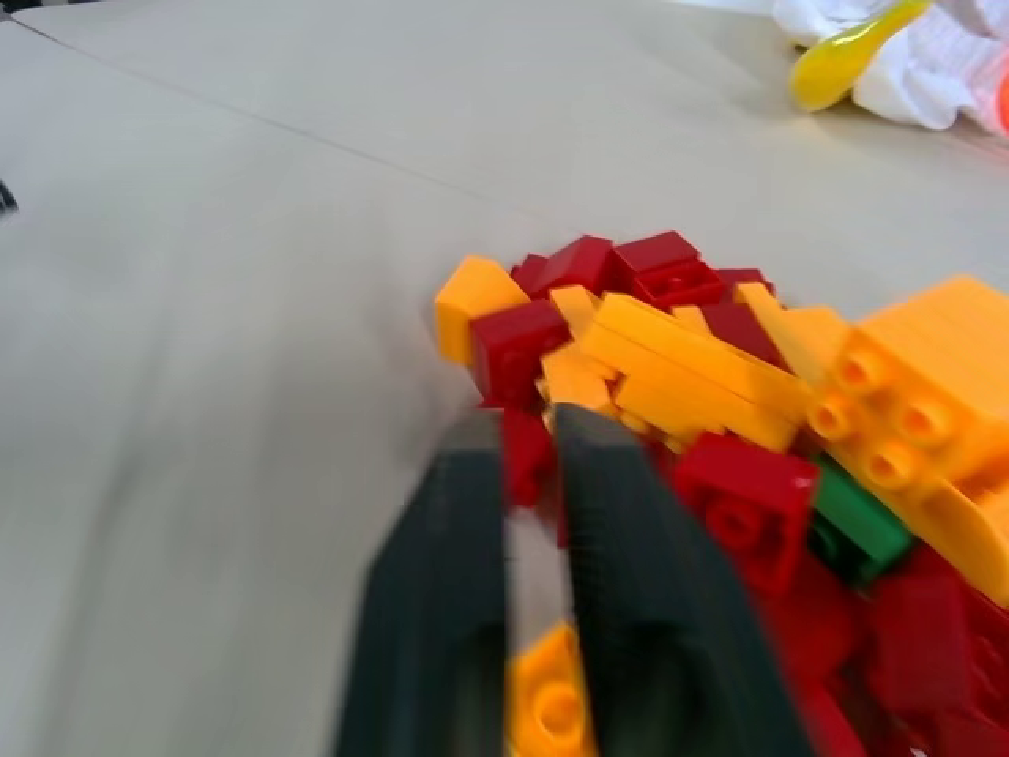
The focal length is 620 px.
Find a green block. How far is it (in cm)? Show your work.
Position in the image: (856, 535)
Opposite edges: (815, 551), (870, 496)
Span in pixels = sqrt((870 - 815)^2 + (551 - 496)^2) = 78 px
Physical span ≈ 1.8 cm
Distance = focal length * physical span / span in pixels = 620 * 1.8 / 78 = 14.3 cm
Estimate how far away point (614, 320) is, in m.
0.162
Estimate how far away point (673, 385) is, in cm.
15.7
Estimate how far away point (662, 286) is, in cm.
21.0
